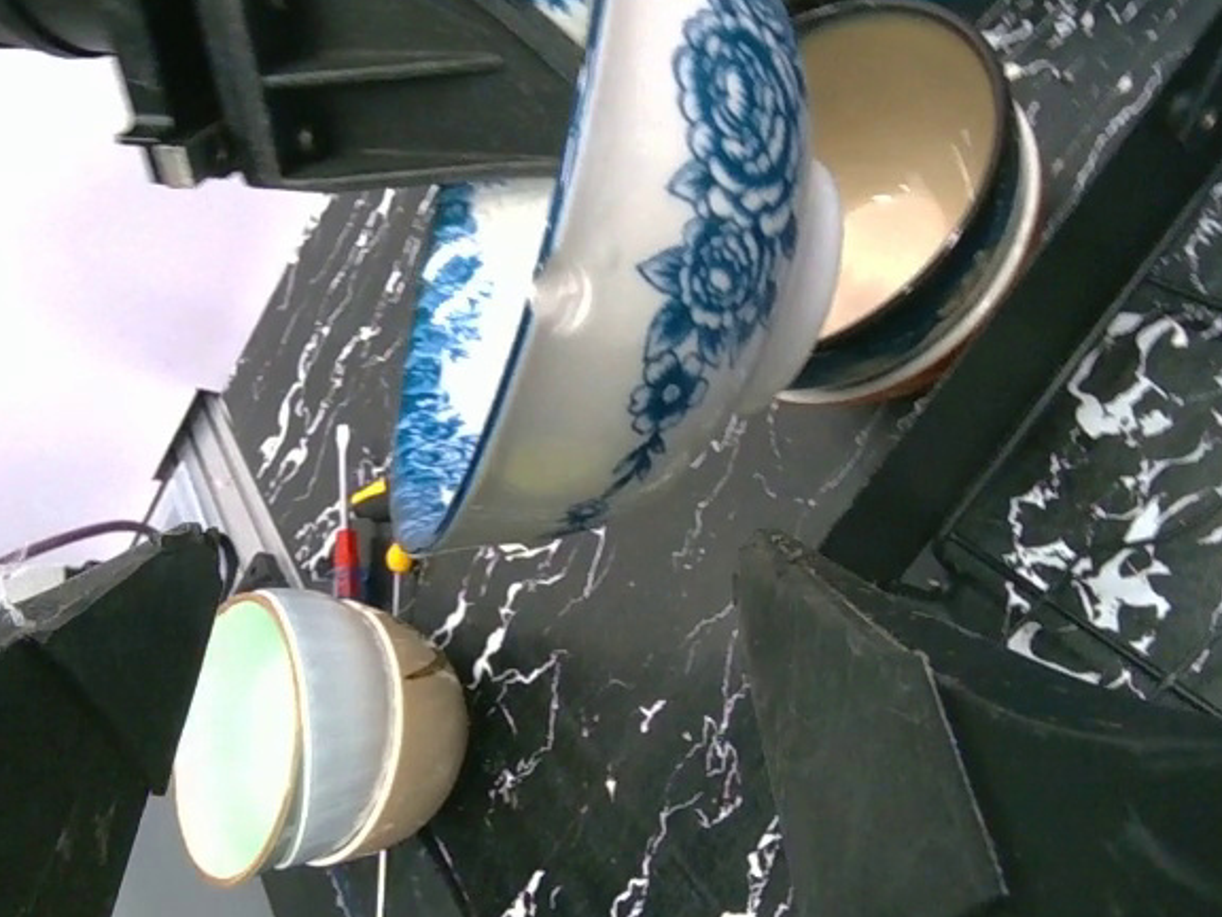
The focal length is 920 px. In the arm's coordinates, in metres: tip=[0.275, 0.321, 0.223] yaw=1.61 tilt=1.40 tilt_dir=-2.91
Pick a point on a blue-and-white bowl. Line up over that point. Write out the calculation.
Blue-and-white bowl: at (626, 289)
Going straight down, the gripper lands at: (990, 687)
Gap right in the picture ≈ 0.053 m (as if seen from straight overhead; perspective puts the point's pixel left of the landing spot)
Gap up in the picture ≈ 0.013 m
Picture right, in the arm's axes = (cos(yaw), sin(yaw)) = (cos(1.61), sin(1.61)) = (-0.039, 0.999)
Picture up, in the arm's axes = (-sin(yaw), cos(yaw)) = (-0.999, -0.039)
Move = gap right · picture right + gap up · picture up = 0.053 · (-0.039, 0.999) + 0.013 · (-0.999, -0.039) = (-0.015, 0.052) m
Goal = tip + move = (0.275, 0.321) + (-0.015, 0.052) = (0.260, 0.373) m
Distance to move = √((-0.015)² + 0.052²) = 0.054 m
Lined up before moving (within 0.02 m)? 0.054 ≥ 0.02, so no
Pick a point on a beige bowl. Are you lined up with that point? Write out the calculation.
Beige bowl: at (427, 746)
Going straight down, the gripper lands at: (990, 687)
Gap right in the picture ≈ -0.220 m
Gap up in the picture ≈ 0.001 m
Picture right, in the arm's axes = (cos(yaw), sin(yaw)) = (cos(1.61), sin(1.61)) = (-0.039, 0.999)
Picture up, in the arm's axes = (-sin(yaw), cos(yaw)) = (-0.999, -0.039)
Move = gap right · picture right + gap up · picture up = -0.220 · (-0.039, 0.999) + 0.001 · (-0.999, -0.039) = (0.008, -0.220) m
Goal = tip + move = (0.275, 0.321) + (0.008, -0.220) = (0.283, 0.101) m
Distance to move = √(0.008² + (-0.220)²) = 0.220 m
Lined up (within 0.02 m)? 0.220 ≥ 0.02, so no
